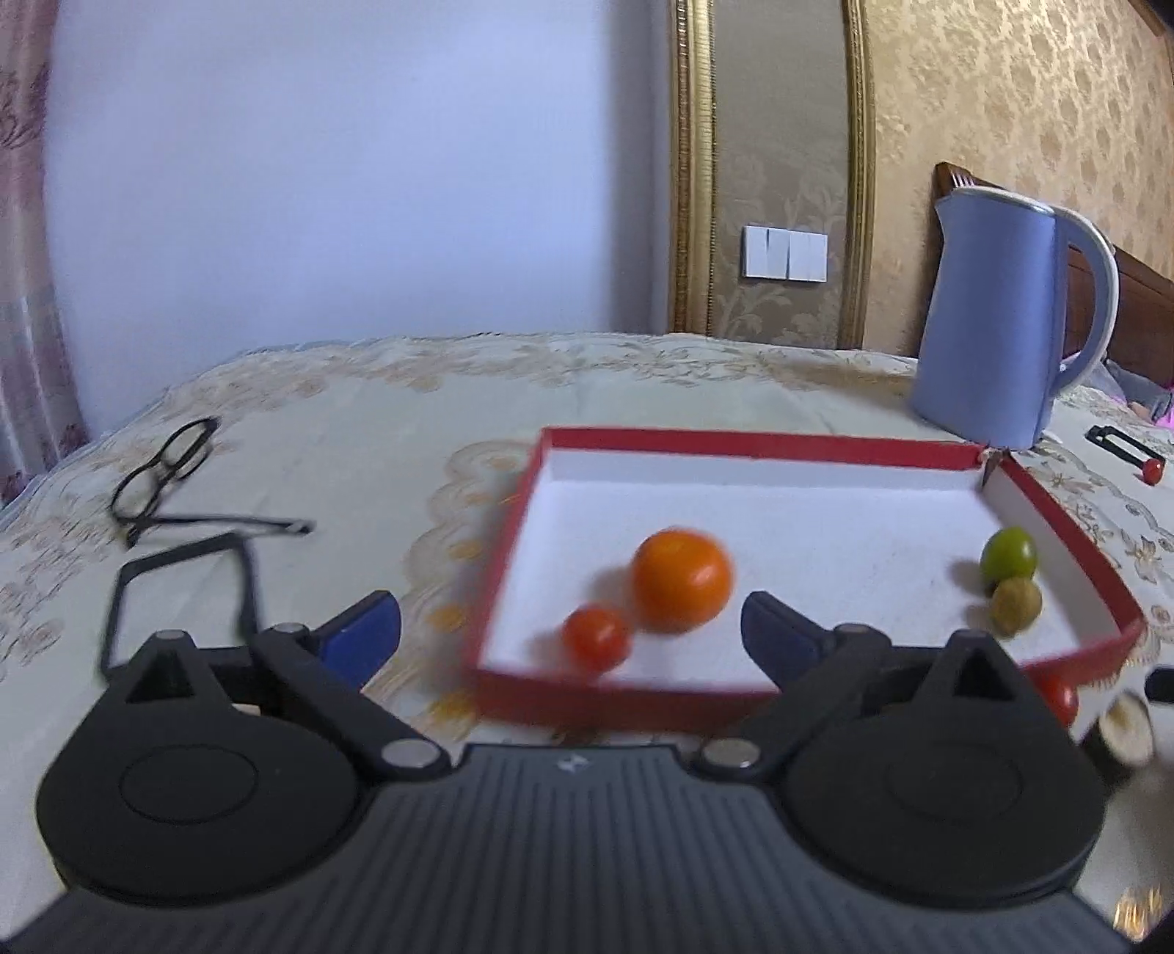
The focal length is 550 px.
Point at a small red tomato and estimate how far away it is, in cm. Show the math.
Pixel: (596, 637)
Edges: (574, 611), (617, 666)
Size in the image = √((617 - 574)² + (666 - 611)²) = 70 px
True size ≈ 2.6 cm
Distance = focal length · true size / size in the image = 550 · 2.6 / 70 = 20.4 cm
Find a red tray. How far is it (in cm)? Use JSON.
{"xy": [771, 439], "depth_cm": 31.6}
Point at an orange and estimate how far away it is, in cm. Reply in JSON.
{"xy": [682, 579], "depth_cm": 20.7}
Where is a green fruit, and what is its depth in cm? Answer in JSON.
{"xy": [1010, 555], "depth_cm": 21.0}
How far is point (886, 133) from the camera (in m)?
0.823
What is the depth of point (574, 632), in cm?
19.3
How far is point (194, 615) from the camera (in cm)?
21.6
